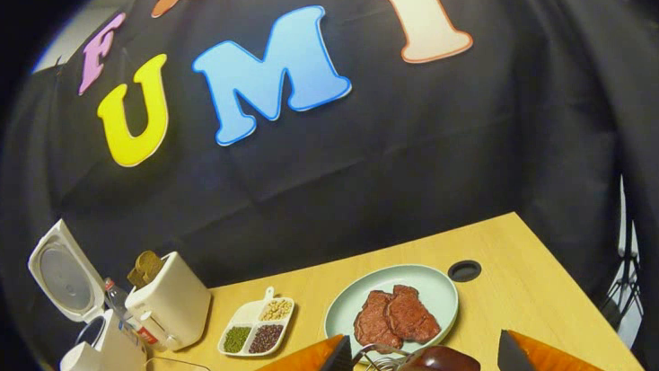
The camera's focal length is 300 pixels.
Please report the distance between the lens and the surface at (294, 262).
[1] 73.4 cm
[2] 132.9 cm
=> [1] 73.4 cm
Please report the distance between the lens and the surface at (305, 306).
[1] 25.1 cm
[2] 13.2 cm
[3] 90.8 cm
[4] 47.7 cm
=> [4] 47.7 cm
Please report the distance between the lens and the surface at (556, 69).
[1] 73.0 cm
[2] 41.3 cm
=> [2] 41.3 cm
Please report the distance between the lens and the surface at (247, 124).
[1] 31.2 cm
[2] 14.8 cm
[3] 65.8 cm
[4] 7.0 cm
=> [3] 65.8 cm
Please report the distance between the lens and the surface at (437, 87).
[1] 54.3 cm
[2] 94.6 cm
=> [1] 54.3 cm
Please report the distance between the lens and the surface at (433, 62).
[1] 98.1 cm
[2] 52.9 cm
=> [2] 52.9 cm
